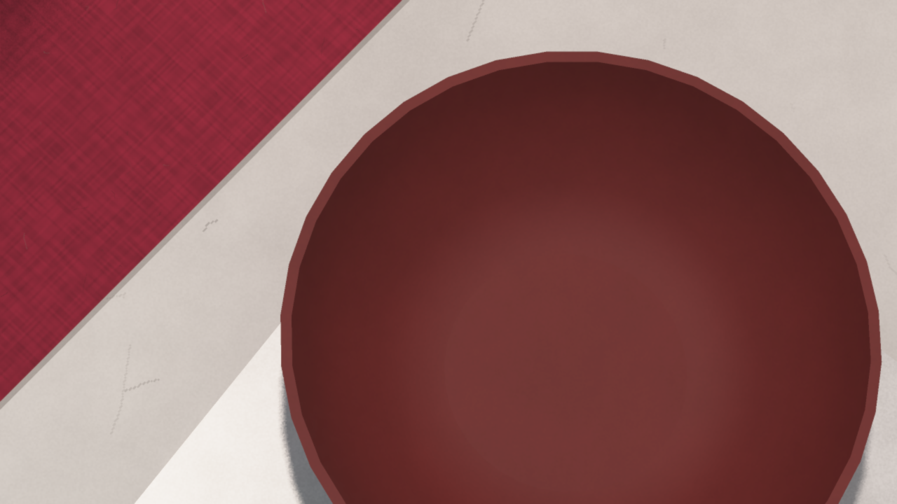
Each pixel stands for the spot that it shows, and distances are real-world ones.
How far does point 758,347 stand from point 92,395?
0.19 meters

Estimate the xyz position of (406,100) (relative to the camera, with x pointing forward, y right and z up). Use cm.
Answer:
(99.9, -1.1, 4.2)

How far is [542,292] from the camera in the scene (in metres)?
1.03

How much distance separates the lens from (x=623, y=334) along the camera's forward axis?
40.49 inches

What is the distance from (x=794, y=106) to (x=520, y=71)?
0.309 feet

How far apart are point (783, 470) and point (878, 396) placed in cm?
4.7

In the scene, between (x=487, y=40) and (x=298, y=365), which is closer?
(x=298, y=365)

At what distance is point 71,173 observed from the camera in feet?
5.95

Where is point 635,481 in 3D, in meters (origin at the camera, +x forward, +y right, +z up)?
(1.018, 0.052, -0.064)

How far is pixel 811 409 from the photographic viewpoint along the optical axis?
100.6 centimetres

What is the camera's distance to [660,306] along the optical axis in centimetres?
103.1

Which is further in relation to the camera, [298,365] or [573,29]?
[573,29]

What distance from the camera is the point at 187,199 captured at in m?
1.81

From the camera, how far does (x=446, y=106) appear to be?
1006mm

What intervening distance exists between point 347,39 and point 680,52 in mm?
797

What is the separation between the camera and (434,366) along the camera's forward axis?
3.351ft

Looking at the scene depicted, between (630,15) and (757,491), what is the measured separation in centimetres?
14.8

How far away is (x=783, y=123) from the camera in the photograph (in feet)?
3.46

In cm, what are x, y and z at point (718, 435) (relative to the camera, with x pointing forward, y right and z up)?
(102.1, 7.6, -5.2)

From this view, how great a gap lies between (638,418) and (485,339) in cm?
4.8
